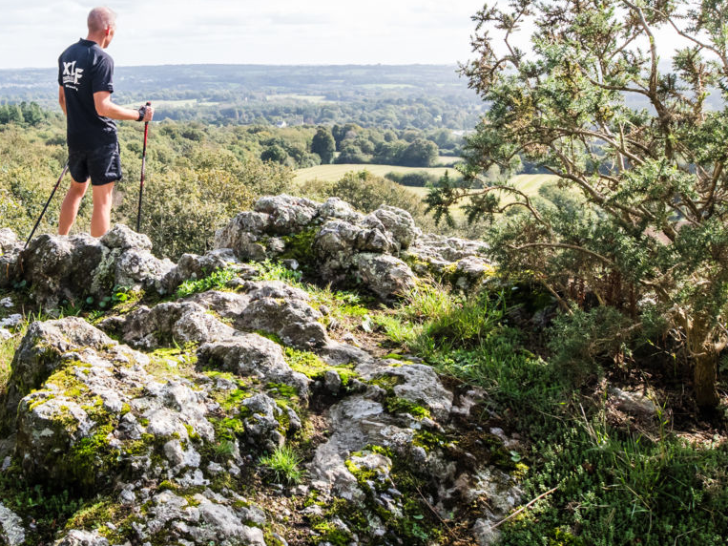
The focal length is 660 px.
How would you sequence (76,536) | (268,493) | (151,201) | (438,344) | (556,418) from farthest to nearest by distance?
(151,201), (438,344), (556,418), (268,493), (76,536)

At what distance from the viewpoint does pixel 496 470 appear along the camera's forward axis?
4.81 meters

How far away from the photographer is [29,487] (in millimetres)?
3977

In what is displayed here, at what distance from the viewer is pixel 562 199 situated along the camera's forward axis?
5810 mm

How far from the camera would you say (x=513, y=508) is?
4.53 metres

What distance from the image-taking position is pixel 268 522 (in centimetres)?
401

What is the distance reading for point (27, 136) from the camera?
2646 inches

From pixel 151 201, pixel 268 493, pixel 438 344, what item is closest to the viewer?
pixel 268 493

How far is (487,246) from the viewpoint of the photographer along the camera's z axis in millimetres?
6480

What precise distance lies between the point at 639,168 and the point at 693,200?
38 cm

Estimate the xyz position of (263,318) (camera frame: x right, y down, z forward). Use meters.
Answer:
(-1.04, 0.42, 6.39)

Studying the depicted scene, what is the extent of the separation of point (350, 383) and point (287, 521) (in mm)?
1524

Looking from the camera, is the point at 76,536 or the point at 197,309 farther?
the point at 197,309

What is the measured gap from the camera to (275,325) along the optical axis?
6.33 metres

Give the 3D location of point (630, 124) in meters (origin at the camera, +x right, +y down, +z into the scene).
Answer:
(2.19, -1.36, 6.59)

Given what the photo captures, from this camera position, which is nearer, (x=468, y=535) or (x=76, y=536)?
(x=76, y=536)

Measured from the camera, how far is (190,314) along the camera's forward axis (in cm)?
589

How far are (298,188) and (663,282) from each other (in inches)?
1894

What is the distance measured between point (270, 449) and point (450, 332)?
95.1 inches

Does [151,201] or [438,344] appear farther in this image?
[151,201]

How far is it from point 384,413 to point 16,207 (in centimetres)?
1103

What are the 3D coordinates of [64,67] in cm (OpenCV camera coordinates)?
(-345, -236, 684)

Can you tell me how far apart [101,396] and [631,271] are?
351 centimetres
